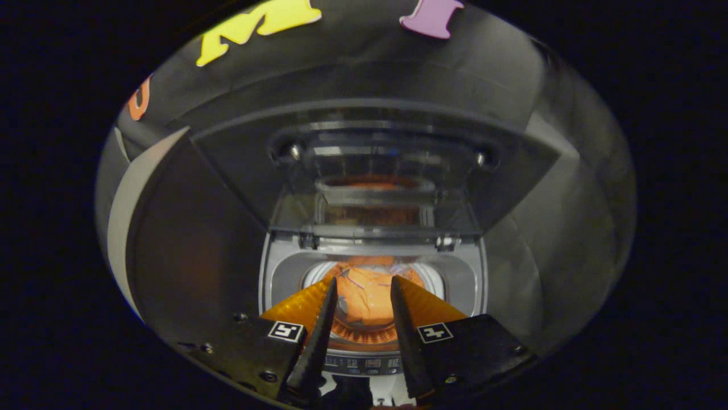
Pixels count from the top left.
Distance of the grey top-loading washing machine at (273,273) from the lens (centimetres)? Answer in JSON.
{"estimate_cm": 22.1}
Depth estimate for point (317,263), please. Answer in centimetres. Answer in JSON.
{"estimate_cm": 27.6}
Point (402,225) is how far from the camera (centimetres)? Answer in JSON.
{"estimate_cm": 23.5}
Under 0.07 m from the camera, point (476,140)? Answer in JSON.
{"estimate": false}
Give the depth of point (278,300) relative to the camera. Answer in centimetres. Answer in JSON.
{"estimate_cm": 21.0}
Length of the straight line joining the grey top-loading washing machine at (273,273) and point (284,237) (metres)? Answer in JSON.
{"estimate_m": 0.066}
